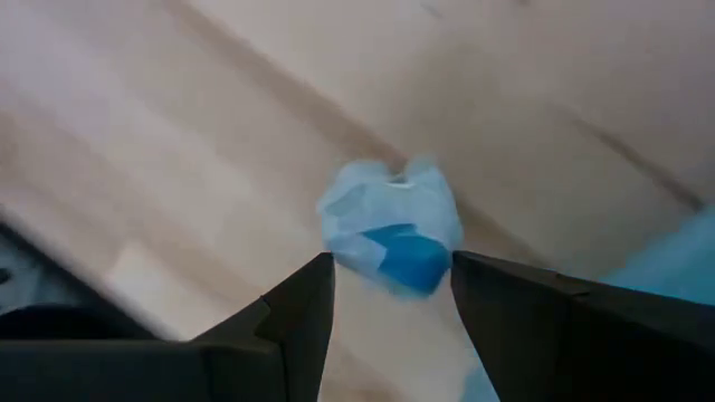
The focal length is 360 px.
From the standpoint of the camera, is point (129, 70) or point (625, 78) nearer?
point (625, 78)

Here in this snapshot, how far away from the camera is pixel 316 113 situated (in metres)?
0.13

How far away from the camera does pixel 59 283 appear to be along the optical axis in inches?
7.03

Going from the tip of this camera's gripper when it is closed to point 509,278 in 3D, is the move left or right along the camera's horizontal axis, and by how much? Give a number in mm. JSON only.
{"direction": "right", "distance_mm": 22}

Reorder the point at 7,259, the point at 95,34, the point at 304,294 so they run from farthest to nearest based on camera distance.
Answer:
the point at 7,259 > the point at 95,34 > the point at 304,294

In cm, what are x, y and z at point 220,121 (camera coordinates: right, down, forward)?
(-5.2, -3.1, 13.5)

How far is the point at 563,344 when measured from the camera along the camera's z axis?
0.06 meters

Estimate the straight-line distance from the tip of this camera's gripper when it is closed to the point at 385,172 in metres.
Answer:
0.03

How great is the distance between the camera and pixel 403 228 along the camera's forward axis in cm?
9.7

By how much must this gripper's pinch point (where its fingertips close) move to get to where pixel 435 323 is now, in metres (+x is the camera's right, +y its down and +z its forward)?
(0.019, 0.028, 0.030)

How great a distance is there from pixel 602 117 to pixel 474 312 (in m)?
0.07

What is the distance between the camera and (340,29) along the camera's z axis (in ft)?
0.38

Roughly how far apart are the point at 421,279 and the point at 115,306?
16.1 cm

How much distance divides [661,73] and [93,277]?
9.40 inches

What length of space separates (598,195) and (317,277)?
3.61 inches

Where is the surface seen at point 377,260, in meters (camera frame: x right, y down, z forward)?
(0.005, 0.015, 0.097)

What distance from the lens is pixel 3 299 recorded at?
0.18 meters

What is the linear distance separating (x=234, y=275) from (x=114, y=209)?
6.2cm

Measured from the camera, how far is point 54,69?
145mm

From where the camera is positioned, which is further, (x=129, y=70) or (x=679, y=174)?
(x=129, y=70)

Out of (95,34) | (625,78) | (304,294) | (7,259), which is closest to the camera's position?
(304,294)

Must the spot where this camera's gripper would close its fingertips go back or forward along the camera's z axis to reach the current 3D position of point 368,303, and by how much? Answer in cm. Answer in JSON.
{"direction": "forward", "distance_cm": 3.4}

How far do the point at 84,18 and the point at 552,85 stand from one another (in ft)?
0.55

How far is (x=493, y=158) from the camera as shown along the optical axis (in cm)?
11.7

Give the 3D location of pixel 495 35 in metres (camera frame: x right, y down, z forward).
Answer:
(0.041, -0.050, 0.107)

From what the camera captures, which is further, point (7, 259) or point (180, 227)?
point (7, 259)

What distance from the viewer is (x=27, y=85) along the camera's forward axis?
150 mm
